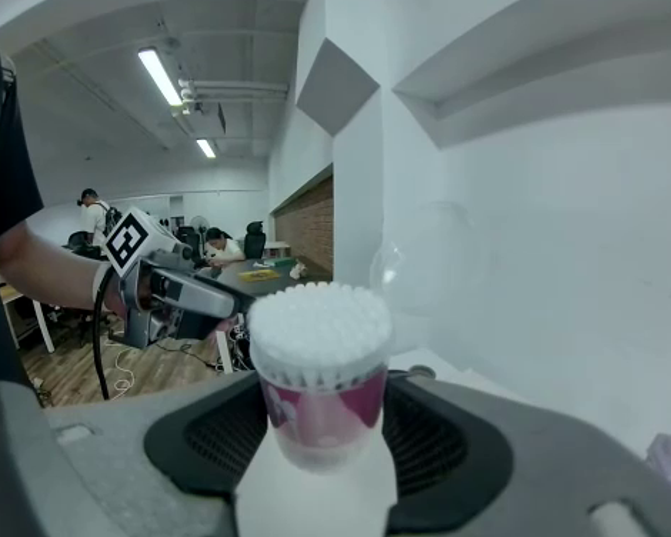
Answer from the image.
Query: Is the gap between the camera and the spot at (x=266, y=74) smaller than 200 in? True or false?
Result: True.
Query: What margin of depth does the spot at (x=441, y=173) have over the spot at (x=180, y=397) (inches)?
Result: 19.8 in.
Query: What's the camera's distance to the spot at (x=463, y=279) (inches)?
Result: 21.3 in.
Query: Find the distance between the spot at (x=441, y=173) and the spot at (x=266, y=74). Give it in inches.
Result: 118.2 in.
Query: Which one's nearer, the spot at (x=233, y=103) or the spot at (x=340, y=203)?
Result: The spot at (x=340, y=203).
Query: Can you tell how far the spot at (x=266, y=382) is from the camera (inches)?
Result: 3.2 in.
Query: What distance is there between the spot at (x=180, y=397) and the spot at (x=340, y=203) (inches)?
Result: 32.6 in.
